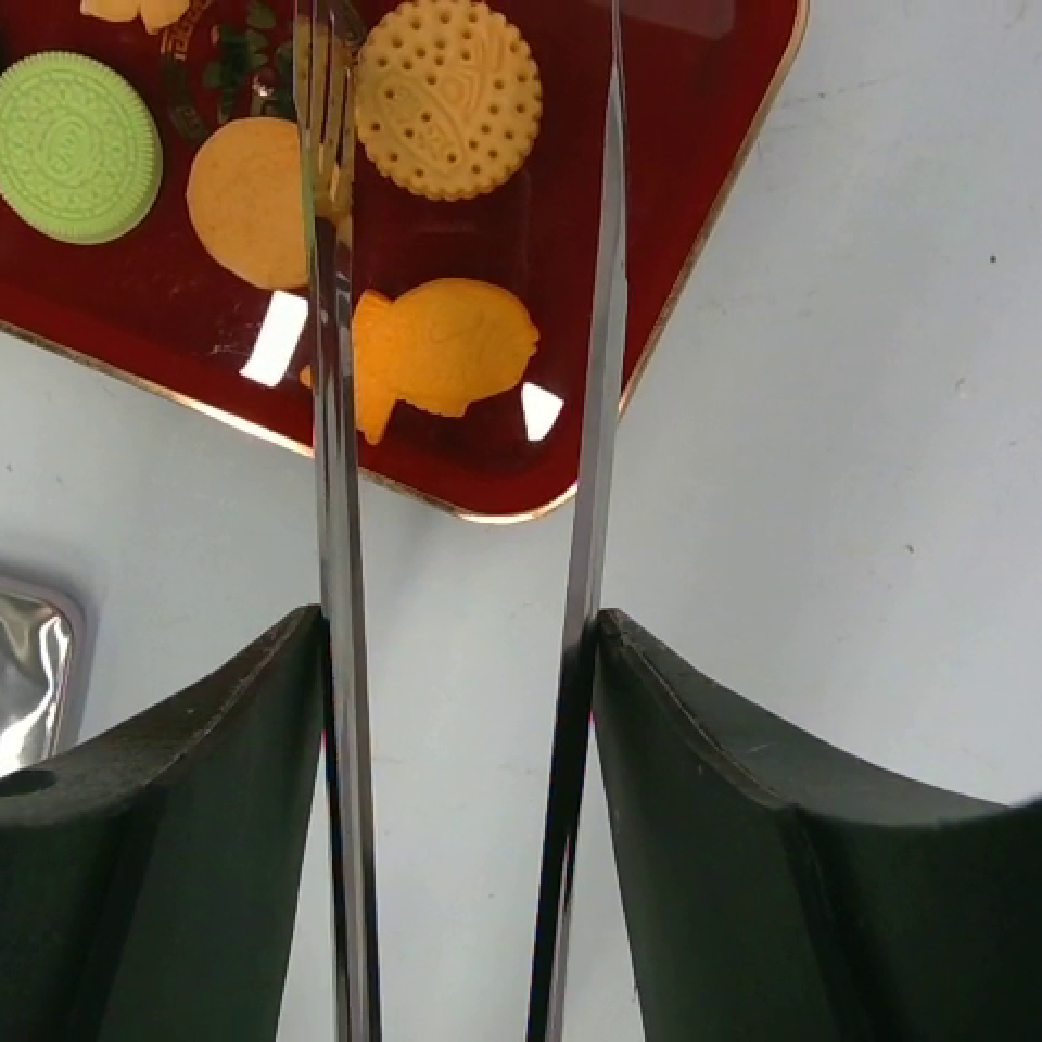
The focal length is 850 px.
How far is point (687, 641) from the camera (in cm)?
27.1
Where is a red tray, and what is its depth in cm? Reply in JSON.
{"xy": [142, 309], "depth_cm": 23.3}
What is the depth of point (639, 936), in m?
0.107
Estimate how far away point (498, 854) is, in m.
0.292
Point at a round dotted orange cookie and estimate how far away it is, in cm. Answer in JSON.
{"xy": [446, 70], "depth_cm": 20.9}
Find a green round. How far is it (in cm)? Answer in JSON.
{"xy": [70, 135], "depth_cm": 21.1}
